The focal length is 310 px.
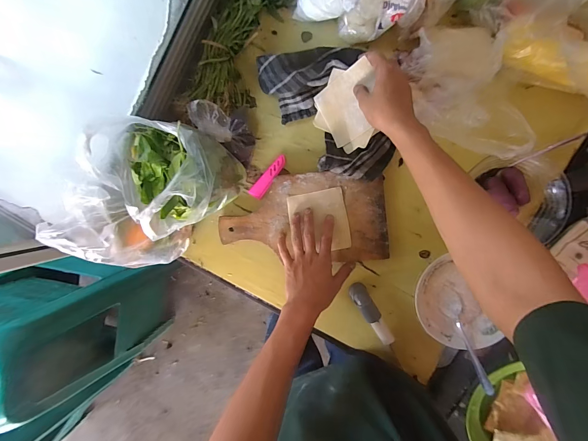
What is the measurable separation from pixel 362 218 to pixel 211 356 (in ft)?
4.288

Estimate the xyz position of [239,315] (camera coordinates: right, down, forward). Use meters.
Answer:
(-0.262, 0.461, 1.505)

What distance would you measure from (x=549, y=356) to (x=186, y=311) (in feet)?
4.802

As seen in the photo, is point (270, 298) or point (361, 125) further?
point (270, 298)

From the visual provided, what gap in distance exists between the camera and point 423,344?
581 millimetres

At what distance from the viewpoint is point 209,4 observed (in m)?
0.516

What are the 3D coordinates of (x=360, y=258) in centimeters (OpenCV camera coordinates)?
(11.9, 6.8, 55.1)

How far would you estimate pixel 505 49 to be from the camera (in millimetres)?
440

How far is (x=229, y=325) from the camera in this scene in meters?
1.490

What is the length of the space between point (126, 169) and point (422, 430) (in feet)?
1.822

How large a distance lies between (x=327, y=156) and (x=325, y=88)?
0.400 feet

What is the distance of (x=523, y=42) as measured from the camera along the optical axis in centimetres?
41.9

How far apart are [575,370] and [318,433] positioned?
1.059 ft

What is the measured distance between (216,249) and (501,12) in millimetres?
598

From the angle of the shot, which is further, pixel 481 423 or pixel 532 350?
pixel 481 423

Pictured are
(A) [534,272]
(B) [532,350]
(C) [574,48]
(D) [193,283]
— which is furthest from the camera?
(D) [193,283]

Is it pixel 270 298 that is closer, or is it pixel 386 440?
pixel 386 440

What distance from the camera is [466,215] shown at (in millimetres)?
326

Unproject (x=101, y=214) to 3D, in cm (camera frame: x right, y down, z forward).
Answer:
(-28.0, -0.9, 45.1)

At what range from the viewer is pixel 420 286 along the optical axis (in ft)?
1.681

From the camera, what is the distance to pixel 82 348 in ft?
2.955

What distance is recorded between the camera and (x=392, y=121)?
0.417 meters

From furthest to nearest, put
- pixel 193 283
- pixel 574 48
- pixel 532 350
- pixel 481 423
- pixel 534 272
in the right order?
pixel 193 283 > pixel 481 423 > pixel 574 48 > pixel 534 272 > pixel 532 350
